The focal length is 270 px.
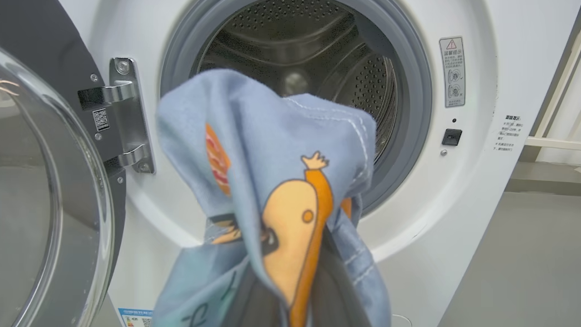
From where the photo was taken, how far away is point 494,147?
12.99 inches

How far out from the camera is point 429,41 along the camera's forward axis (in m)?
0.29

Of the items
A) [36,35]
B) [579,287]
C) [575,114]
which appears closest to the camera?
[36,35]

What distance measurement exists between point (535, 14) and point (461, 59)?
8.1cm

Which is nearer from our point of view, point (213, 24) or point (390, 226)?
point (213, 24)

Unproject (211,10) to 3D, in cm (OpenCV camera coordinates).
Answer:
(-7.8, -15.2, 27.2)

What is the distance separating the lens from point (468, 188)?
1.164 ft

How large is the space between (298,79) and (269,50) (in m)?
0.05

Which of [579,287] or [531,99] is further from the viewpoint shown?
[579,287]

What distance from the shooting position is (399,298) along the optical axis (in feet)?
1.47

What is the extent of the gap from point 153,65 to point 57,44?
0.09m

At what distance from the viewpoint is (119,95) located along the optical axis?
0.937ft

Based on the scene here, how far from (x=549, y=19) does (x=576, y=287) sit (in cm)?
83.8

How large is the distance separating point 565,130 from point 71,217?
1.76 meters

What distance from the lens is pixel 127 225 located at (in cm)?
36.7

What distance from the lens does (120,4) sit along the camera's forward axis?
0.26 m

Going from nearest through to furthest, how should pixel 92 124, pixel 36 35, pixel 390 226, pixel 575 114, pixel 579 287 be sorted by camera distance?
pixel 36 35
pixel 92 124
pixel 390 226
pixel 579 287
pixel 575 114

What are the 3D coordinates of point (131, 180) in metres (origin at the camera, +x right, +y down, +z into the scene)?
(-0.198, 0.022, 0.348)

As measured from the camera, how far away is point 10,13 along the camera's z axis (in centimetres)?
17.8

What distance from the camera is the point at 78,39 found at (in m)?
0.24

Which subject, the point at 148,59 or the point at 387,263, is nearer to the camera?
the point at 148,59

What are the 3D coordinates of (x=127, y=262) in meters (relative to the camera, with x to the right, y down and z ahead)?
(-0.232, 0.142, 0.396)

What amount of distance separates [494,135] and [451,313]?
1.635 feet
